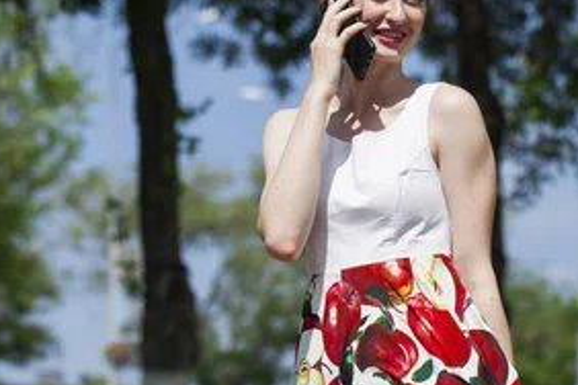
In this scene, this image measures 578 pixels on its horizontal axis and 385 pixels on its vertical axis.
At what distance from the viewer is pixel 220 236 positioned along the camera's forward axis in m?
65.7

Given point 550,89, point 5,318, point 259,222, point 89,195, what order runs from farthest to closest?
point 5,318 → point 89,195 → point 550,89 → point 259,222

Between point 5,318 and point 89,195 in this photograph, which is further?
point 5,318

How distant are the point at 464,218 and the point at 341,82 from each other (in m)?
0.41

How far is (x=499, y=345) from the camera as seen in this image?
3.95 m

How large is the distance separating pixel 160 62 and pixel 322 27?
11.4 metres

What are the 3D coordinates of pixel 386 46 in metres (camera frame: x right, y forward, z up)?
(0.20, 3.99, 0.30)

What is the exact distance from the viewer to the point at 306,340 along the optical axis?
3994mm

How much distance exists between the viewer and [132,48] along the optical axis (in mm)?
15372

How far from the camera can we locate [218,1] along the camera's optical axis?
2001cm

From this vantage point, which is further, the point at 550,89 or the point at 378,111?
the point at 550,89

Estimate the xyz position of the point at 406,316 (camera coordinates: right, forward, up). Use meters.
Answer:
(0.23, 3.86, -0.25)

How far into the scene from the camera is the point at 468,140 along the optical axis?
399 centimetres

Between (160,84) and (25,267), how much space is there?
2914 centimetres

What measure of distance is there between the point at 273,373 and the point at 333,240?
71.1 meters

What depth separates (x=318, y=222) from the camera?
13.0ft

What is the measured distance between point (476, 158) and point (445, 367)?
45 centimetres

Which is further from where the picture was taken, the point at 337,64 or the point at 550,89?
the point at 550,89

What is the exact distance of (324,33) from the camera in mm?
3948

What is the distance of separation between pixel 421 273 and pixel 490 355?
22 cm

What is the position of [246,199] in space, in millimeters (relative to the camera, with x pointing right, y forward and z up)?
(-1386, 64767, -238)

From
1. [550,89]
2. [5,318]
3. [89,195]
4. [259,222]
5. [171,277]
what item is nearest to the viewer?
[259,222]

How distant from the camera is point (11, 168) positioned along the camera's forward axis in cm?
4068
